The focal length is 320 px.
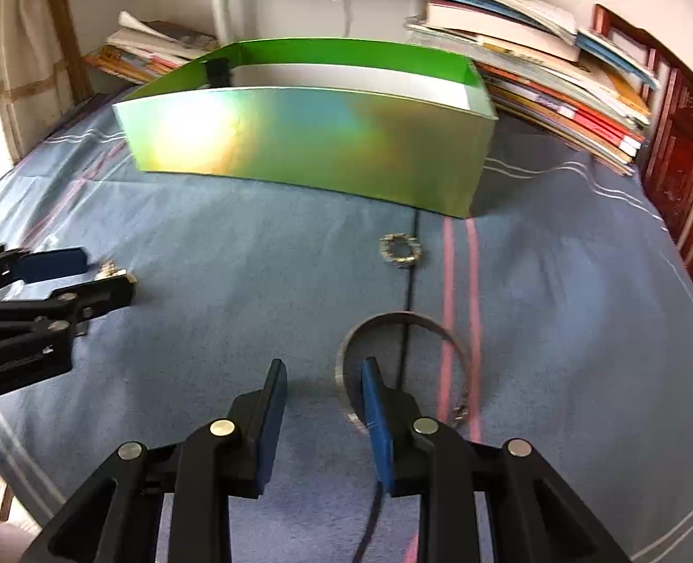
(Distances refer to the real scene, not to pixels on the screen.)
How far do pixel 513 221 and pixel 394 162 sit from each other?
8.8 cm

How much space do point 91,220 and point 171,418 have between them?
0.625 ft

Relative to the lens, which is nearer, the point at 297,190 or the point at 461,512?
the point at 461,512

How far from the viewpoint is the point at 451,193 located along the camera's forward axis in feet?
0.59

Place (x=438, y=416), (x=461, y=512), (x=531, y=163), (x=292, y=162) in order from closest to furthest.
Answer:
(x=461, y=512) → (x=438, y=416) → (x=292, y=162) → (x=531, y=163)

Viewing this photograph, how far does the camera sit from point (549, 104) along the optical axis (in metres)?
0.28

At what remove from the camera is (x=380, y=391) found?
9.6 cm

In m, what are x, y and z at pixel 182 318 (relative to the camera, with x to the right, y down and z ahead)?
(-0.082, 0.019, 0.143)

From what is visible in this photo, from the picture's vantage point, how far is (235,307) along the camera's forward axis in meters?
0.15

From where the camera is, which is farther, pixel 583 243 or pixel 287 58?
pixel 287 58

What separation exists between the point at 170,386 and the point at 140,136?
0.20m

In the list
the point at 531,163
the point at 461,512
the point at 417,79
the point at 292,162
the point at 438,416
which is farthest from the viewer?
the point at 417,79

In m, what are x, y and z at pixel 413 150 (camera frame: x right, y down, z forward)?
(0.038, -0.073, 0.164)

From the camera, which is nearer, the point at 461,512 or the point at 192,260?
the point at 461,512

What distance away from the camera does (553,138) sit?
27.5 cm

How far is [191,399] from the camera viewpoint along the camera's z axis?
4.66 inches

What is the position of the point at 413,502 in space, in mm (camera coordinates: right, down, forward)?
(27, 82, 96)

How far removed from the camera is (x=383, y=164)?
177 mm

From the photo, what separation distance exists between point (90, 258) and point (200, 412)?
148mm

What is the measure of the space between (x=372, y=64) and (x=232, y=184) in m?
0.22

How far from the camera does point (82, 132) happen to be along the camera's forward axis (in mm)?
332

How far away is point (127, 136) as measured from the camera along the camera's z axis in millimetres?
198

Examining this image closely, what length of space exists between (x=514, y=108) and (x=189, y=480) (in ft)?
1.37
